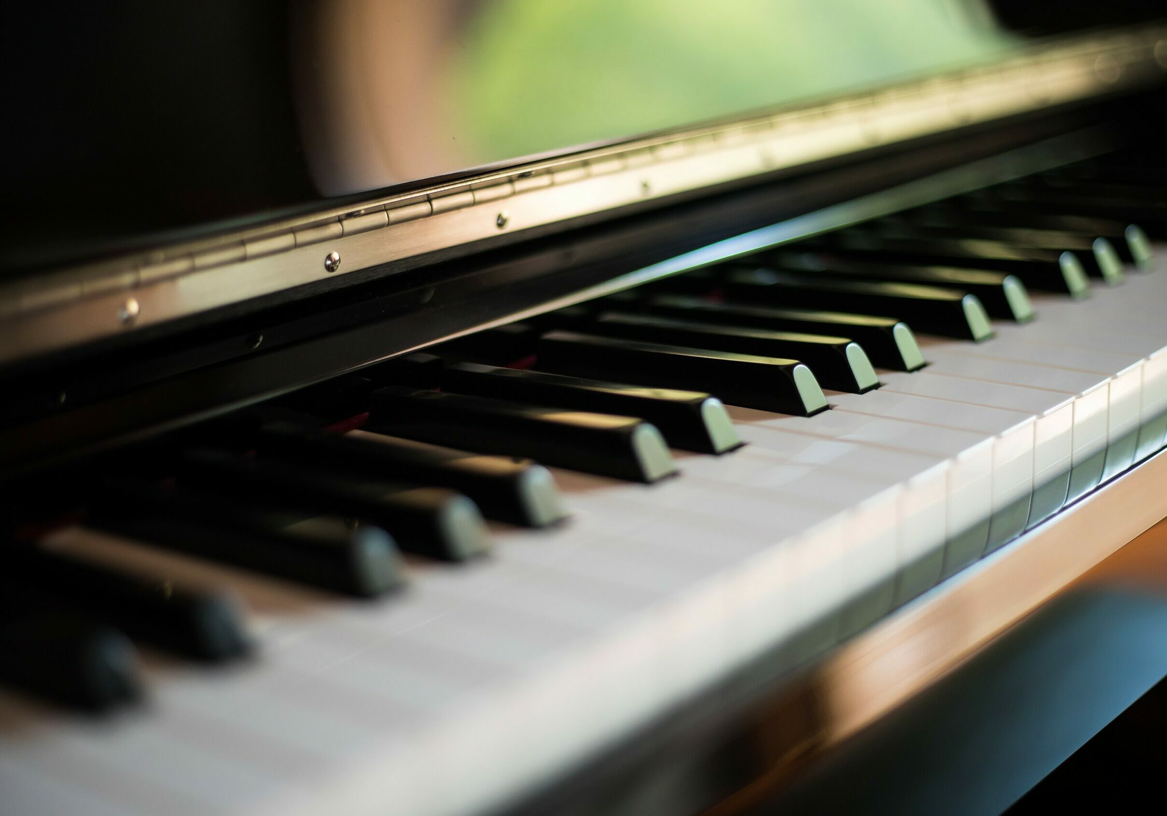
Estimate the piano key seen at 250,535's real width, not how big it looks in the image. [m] 0.010
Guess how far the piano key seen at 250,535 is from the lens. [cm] 26.8
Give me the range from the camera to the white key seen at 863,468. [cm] 30.0
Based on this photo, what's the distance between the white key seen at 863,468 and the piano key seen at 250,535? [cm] 10.7
